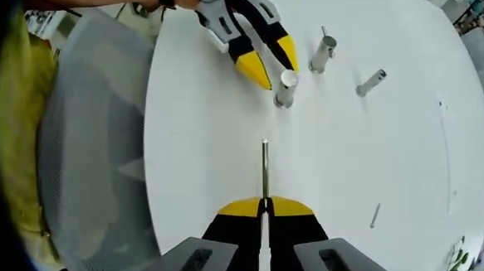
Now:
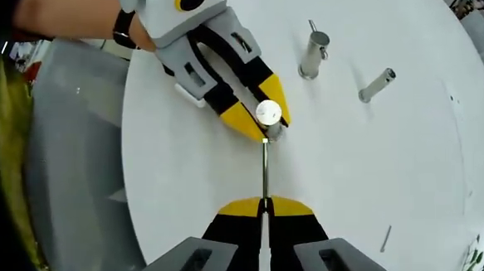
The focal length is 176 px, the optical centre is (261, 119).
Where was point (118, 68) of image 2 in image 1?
[144, 47]
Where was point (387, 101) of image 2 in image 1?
[380, 98]
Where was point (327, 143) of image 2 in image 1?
[328, 125]
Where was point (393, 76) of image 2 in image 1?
[384, 75]
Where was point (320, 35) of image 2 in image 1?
[329, 39]
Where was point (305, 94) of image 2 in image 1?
[313, 84]
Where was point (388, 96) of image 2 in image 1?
[381, 94]
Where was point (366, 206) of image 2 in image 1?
[358, 183]
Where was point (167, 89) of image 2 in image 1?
[195, 69]
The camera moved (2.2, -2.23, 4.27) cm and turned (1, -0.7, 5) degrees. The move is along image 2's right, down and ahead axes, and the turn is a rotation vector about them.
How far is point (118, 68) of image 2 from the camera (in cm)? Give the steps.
Match in image 1: (144, 47)
Lens distortion: too large to triangulate
Estimated depth ≈ 22.6 cm
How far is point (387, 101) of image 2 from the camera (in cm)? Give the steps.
Match in image 1: (380, 98)
Lens distortion: too large to triangulate
Estimated depth ≈ 19.3 cm
